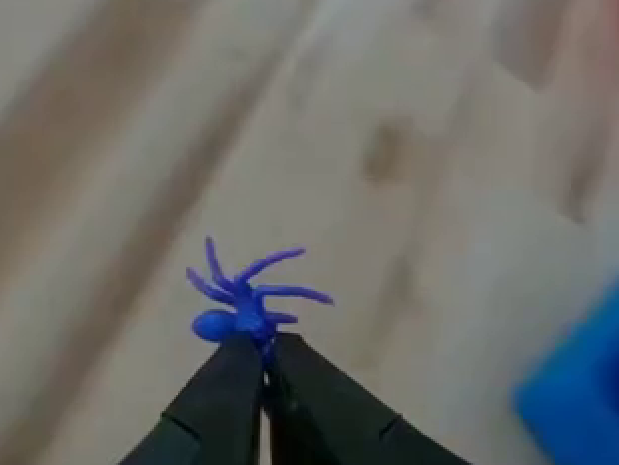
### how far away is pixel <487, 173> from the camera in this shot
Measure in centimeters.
35.0 centimeters

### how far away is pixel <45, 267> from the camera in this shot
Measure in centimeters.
23.2 centimeters

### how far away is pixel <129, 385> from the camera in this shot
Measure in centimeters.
23.2 centimeters

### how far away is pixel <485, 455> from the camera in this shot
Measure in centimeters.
29.1 centimeters

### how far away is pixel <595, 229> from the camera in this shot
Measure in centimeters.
37.0 centimeters

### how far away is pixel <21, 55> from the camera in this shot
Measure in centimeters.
25.7 centimeters

